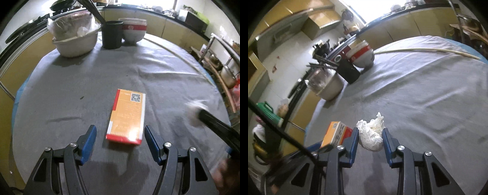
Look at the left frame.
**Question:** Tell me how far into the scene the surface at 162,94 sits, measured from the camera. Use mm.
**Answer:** 204

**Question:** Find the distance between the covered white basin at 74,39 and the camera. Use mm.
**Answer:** 187

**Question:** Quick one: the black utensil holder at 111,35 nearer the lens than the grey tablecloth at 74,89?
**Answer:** Nope.

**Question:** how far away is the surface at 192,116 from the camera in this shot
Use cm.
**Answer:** 18.0

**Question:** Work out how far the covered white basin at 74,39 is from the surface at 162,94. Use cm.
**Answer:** 27.6

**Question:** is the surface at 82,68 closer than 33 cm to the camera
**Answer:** Yep.

